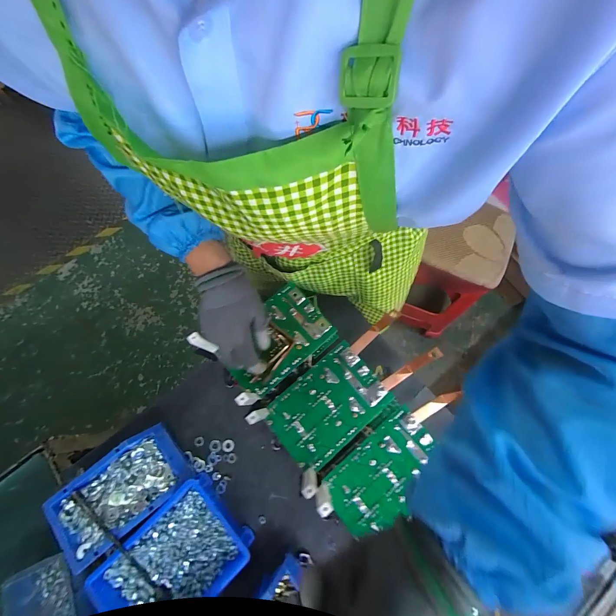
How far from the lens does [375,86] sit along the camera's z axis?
0.429 ft

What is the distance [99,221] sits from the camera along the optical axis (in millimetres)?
1474

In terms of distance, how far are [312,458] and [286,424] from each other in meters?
0.058

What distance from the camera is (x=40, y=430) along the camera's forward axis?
3.754ft

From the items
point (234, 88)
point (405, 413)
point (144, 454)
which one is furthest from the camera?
point (144, 454)

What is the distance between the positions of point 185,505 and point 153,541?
0.068 metres

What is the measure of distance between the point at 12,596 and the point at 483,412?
68.8cm

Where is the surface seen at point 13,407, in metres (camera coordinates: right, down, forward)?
(-1.198, 0.405, 1.174)

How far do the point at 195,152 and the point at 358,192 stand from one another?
0.370 ft

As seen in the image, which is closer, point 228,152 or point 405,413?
point 228,152

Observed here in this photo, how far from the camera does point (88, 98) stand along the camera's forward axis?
0.188 metres

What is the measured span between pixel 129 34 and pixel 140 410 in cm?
134.1

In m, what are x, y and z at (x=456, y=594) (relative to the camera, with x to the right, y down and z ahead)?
(0.090, 0.173, 0.175)

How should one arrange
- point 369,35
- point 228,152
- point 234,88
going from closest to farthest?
point 369,35
point 234,88
point 228,152

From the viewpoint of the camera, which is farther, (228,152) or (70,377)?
(70,377)

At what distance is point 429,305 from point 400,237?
1.029 meters

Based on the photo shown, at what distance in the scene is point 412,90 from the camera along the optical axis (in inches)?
5.18

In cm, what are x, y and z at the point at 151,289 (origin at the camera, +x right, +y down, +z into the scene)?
(-73.8, -8.9, 135.9)

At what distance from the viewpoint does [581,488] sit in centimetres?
16.9

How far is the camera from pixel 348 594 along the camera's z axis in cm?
20.3

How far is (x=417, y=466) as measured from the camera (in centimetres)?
39.8

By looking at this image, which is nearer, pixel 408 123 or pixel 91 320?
pixel 408 123

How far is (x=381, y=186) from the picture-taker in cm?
18.4
